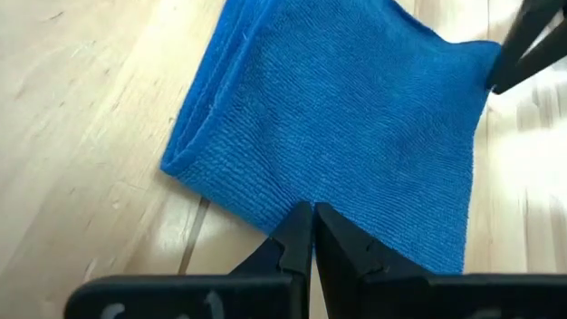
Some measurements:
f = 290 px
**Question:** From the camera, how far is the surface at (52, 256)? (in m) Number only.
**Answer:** 0.078

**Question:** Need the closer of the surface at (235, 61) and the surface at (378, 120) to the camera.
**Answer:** surface at (235, 61)

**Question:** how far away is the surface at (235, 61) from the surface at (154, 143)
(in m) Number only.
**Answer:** 0.043

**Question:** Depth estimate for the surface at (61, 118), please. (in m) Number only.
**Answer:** 0.087

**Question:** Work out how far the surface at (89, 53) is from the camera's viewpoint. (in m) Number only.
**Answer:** 0.095

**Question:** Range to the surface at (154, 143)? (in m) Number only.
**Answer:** 0.098

